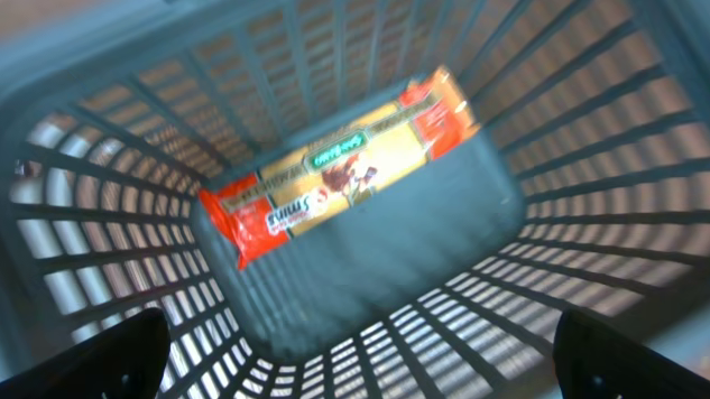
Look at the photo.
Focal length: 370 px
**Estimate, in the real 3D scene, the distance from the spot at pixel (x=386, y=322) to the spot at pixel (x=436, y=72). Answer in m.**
Straight line: 0.30 metres.

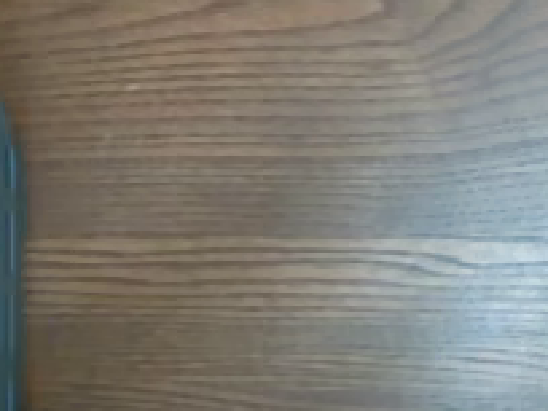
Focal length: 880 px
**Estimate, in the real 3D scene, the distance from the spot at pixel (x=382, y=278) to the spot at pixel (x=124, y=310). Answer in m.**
Straight line: 0.13 metres.

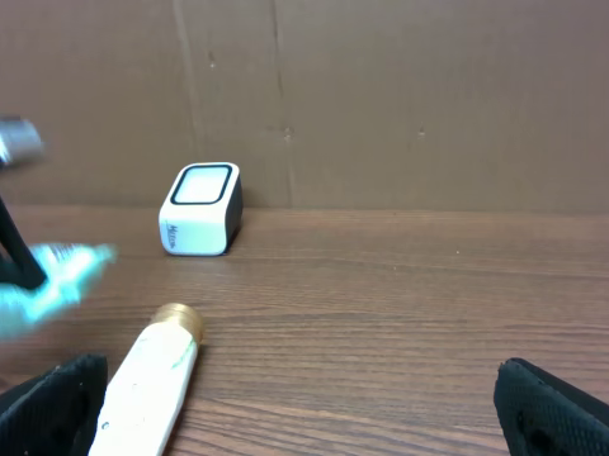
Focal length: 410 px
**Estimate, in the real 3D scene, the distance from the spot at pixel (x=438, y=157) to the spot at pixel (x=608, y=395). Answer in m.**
Straight line: 0.36 metres.

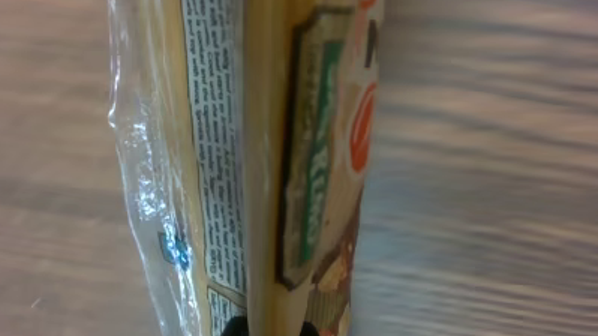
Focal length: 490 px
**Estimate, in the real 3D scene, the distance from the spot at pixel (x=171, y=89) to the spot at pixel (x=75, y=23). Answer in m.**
Straight line: 0.03 metres.

